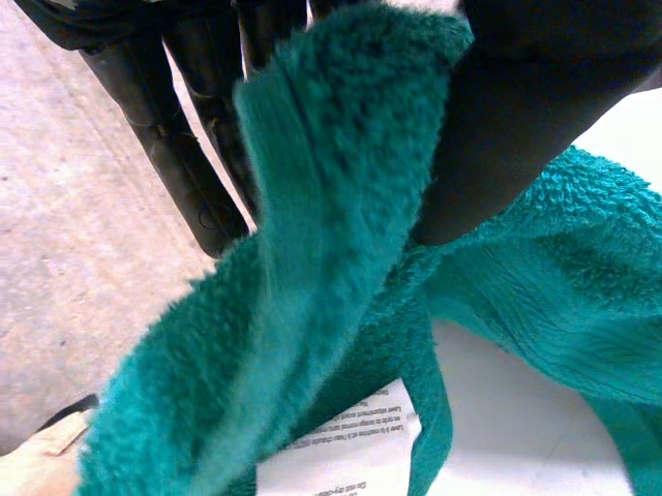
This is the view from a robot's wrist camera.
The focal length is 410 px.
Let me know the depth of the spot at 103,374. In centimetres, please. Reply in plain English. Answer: From the look of it, the spot at 103,374 is 58.8 centimeters from the camera.
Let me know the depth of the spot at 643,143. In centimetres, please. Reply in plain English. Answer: Looking through the camera, the spot at 643,143 is about 48.3 centimeters away.
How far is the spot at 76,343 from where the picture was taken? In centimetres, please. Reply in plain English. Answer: In camera coordinates, the spot at 76,343 has a depth of 56.7 centimeters.
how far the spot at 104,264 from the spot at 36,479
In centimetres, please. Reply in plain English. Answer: A straight line from the spot at 104,264 to the spot at 36,479 would be 35.2 centimeters long.
